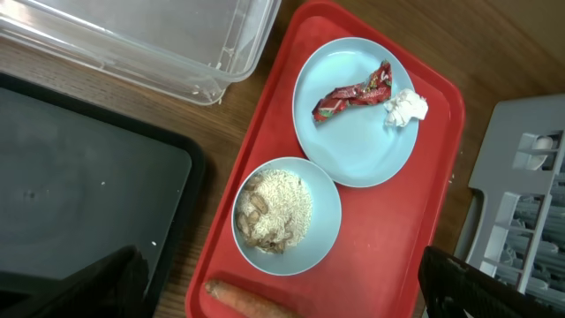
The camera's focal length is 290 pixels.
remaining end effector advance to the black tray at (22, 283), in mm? 103 mm forward.
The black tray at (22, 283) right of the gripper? No.
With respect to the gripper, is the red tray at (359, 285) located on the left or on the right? Confirmed: right.
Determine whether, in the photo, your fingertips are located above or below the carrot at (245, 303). The fingertips appear above the carrot at (245, 303) in the photo.
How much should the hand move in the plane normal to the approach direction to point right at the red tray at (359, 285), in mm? The alignment correction needed for the red tray at (359, 285) in gripper coordinates is 101 mm right and 240 mm down.
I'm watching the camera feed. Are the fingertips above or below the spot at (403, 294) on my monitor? The fingertips appear above the spot at (403, 294) in the image.
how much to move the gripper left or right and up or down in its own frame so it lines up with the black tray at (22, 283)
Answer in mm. It's 225 mm left and 132 mm down in the gripper's frame.
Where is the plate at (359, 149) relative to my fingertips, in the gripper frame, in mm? The hand-frame displacement from the fingertips to the plate at (359, 149) is 99 mm right, 79 mm down and 269 mm forward.
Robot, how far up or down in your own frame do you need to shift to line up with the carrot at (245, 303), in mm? Estimate: 192 mm down.
